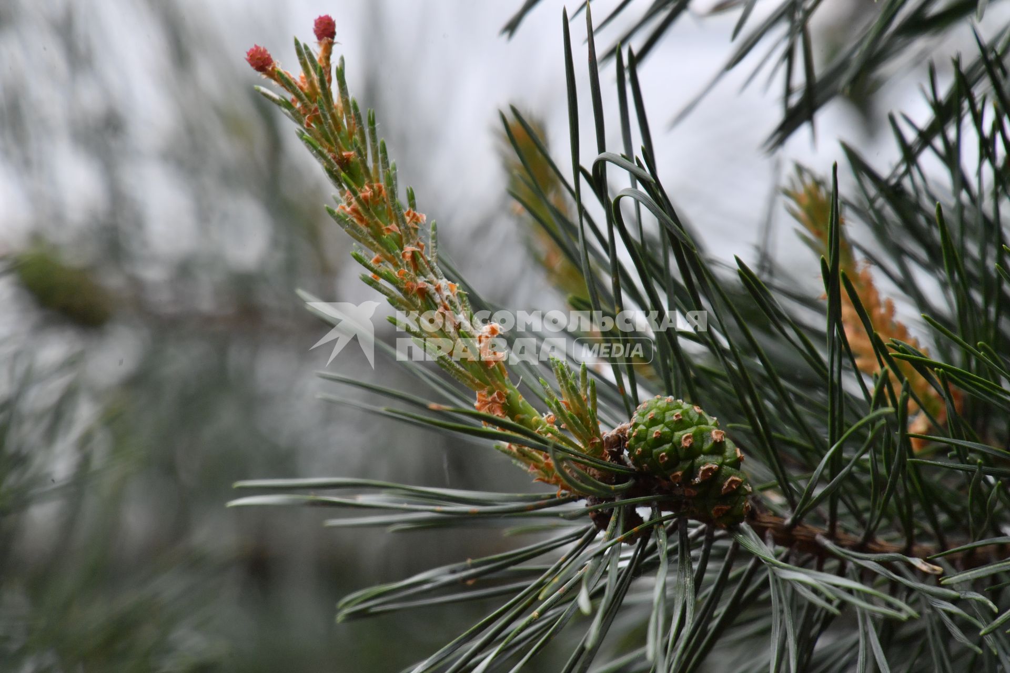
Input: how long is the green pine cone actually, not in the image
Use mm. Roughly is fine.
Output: approximately 28 millimeters
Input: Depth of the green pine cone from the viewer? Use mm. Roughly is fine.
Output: approximately 165 millimeters
